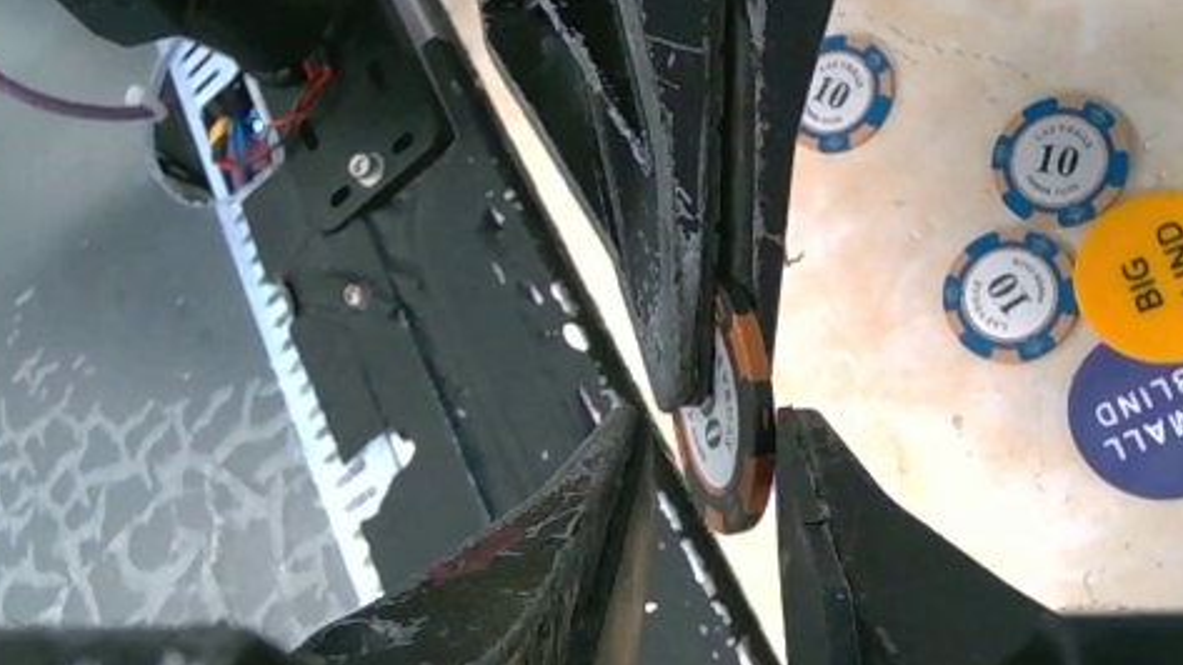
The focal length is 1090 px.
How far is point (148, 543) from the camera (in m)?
0.446
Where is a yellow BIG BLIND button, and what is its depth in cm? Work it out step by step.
Pixel: (1169, 258)
Opposite edges: (1167, 193), (1167, 363)
Size in the image = 363 - 193 = 170 px
Actual size ≈ 4.8 cm
Distance = focal length · actual size / size in the image = 1090 · 4.8 / 170 = 30.8 cm
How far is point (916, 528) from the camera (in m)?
0.099
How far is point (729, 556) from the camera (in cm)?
34.4
